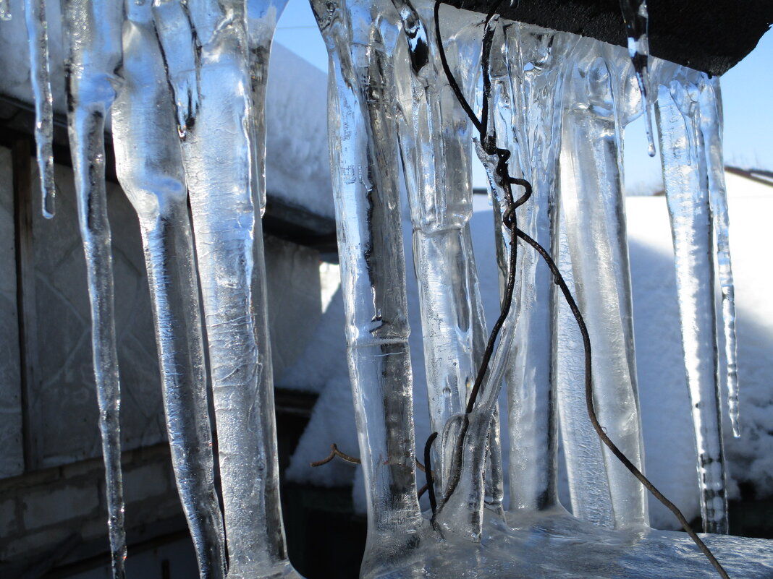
The actual distance between the thick icicle @ (601, 274) and the point at (378, 243) is close to 17 centimetres.
Checking the point at (685, 218) against the point at (378, 243), the one with less depth is the point at (378, 243).
The distance from the camera to the icicle @ (535, 279) is 48 centimetres.
